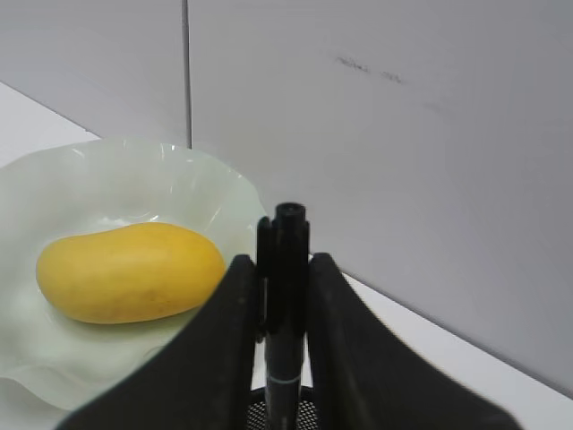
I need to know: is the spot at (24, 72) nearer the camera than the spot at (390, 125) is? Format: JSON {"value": false}
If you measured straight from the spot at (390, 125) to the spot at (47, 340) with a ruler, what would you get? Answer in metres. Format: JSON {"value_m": 0.252}
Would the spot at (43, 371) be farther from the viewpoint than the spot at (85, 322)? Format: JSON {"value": false}
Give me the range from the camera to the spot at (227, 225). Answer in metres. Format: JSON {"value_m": 0.336}
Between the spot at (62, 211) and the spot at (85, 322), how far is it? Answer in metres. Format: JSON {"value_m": 0.095}
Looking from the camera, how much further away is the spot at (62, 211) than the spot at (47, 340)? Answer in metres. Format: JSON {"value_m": 0.059}
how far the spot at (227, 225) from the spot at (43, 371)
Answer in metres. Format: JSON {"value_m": 0.151}
